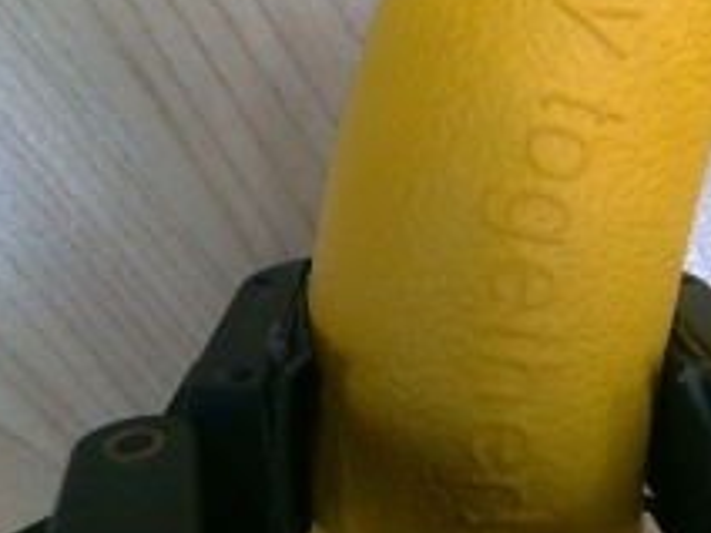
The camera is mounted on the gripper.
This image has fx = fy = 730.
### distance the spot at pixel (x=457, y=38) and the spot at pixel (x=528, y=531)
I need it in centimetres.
4.5 cm

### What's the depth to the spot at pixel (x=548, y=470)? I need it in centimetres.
6.6 cm

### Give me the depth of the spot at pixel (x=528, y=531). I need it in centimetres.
6.7 cm

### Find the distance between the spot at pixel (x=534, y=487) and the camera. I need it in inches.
2.6 in

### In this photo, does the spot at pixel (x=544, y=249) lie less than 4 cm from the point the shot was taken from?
no

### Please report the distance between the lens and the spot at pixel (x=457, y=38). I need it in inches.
2.4 in

